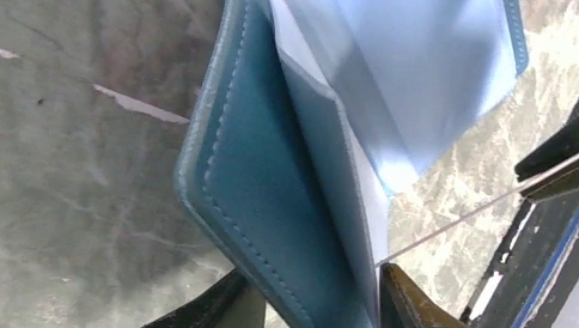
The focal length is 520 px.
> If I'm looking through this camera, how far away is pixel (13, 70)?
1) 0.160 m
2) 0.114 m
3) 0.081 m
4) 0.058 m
2
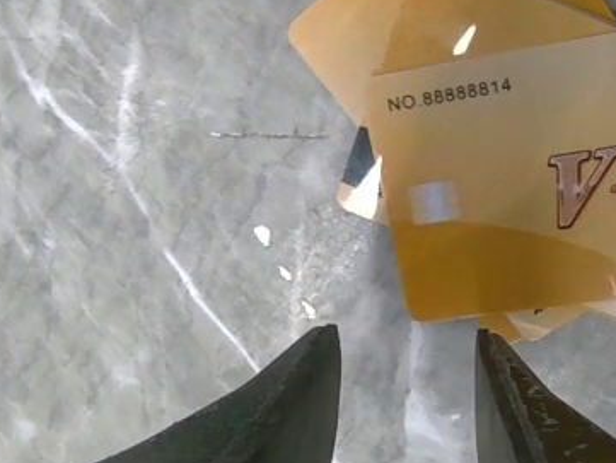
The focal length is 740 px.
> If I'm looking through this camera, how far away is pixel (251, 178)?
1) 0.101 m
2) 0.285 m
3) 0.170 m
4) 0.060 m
3
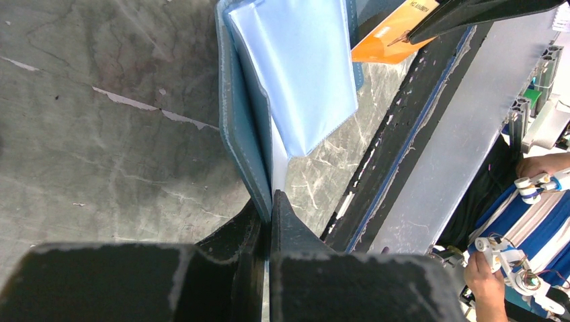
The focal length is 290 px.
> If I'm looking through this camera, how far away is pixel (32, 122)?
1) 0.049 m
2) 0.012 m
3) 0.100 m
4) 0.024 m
3
